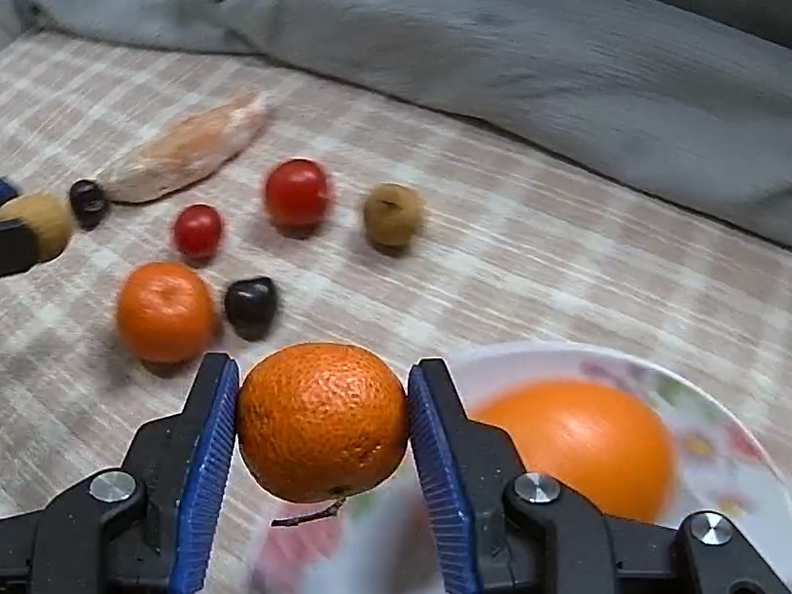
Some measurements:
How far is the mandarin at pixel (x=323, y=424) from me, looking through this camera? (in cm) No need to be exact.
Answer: 11 centimetres.
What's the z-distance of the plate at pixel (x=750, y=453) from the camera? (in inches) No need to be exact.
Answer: 6 inches.
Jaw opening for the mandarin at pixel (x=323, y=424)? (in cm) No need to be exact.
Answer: 3 centimetres.
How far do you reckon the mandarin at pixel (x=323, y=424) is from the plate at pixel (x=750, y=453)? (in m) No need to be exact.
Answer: 0.15 metres.
